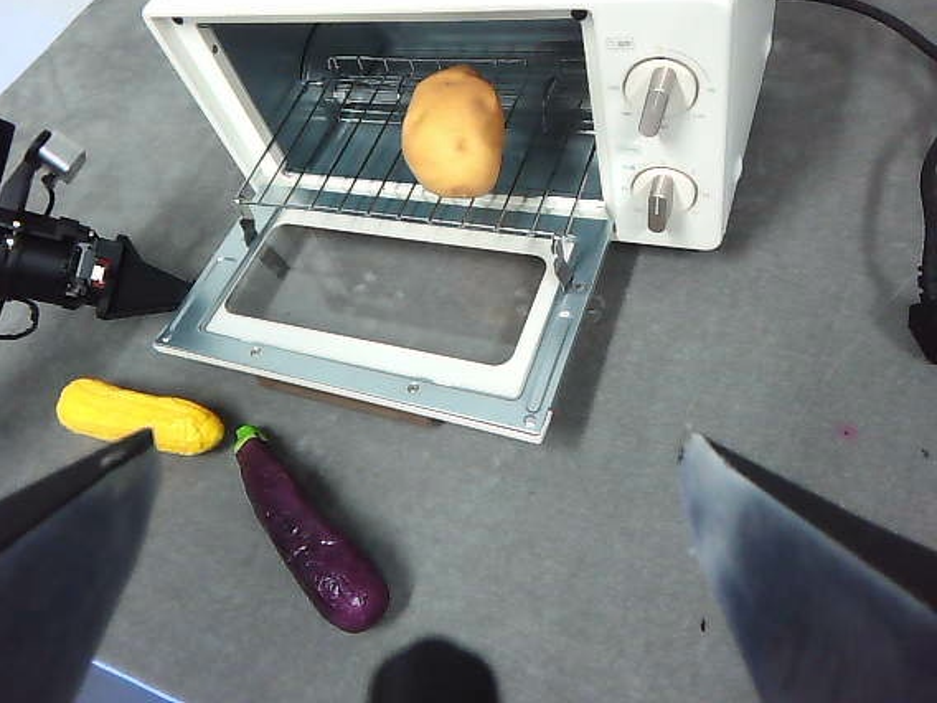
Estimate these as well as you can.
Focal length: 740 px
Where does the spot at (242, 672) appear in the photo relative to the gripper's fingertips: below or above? In the photo, the spot at (242, 672) is below the gripper's fingertips.
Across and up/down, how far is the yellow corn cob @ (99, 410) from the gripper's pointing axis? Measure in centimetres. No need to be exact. Aligning the claw with the yellow corn cob @ (99, 410) in the tool frame takes 22 centimetres to the left and 18 centimetres down.
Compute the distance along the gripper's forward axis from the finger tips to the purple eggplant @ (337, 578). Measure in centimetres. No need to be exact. 20 centimetres in the pointing direction.
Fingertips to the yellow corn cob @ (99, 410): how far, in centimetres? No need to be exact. My estimate: 44 centimetres.
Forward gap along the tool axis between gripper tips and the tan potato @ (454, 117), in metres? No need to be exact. About 0.33 metres.
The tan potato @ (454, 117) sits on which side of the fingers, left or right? The answer is right.
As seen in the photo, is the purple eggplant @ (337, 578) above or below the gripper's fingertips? The purple eggplant @ (337, 578) appears below the gripper's fingertips in the photo.
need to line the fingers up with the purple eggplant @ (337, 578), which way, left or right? My answer: left.
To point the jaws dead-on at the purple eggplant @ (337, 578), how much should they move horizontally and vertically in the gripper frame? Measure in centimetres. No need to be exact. It's 4 centimetres to the left and 21 centimetres down in the gripper's frame.
